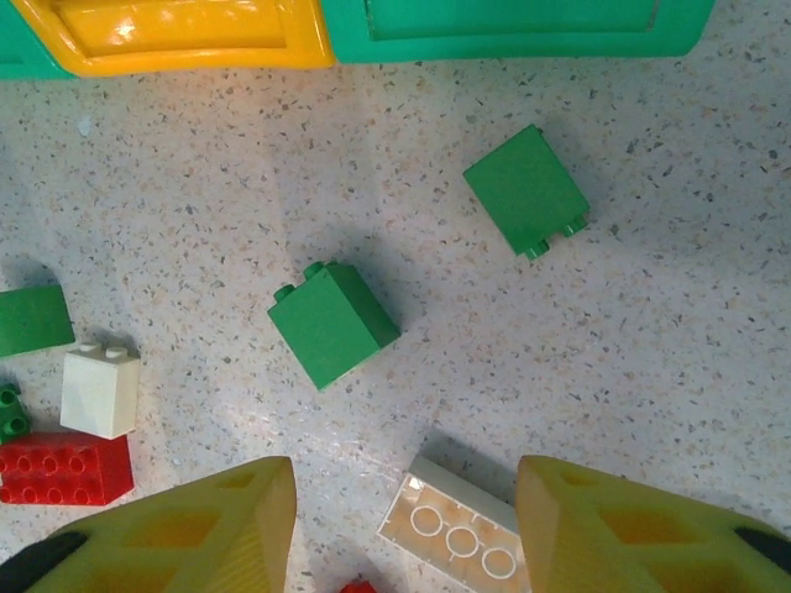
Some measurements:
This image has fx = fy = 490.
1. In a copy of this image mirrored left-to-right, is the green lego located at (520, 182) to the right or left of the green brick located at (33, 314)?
Left
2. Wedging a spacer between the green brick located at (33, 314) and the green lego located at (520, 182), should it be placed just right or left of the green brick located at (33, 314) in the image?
Right
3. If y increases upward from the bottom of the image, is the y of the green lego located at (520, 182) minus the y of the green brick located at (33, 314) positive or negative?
Positive
